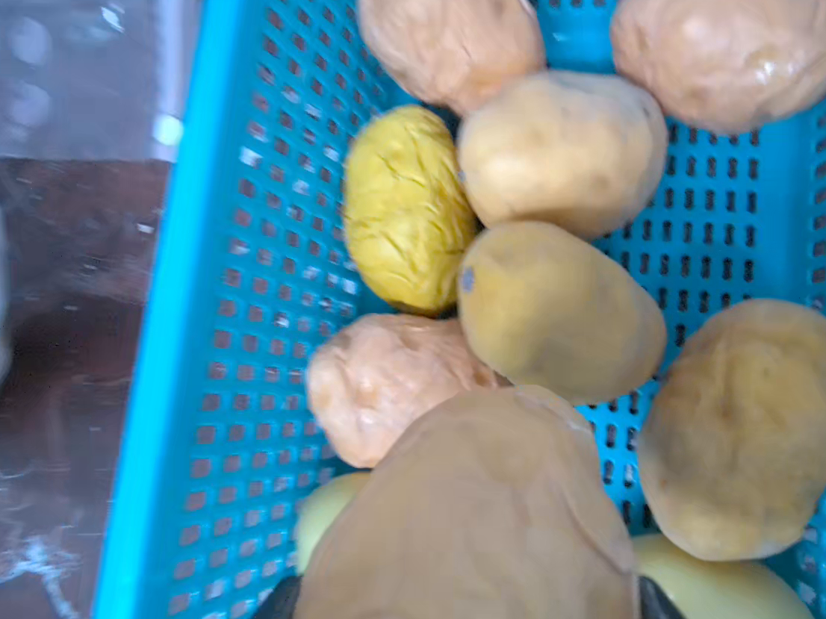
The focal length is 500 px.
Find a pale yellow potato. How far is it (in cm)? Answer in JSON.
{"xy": [743, 432], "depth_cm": 16.2}
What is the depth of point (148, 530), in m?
0.160
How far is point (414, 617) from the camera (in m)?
0.069
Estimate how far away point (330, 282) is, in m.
0.238
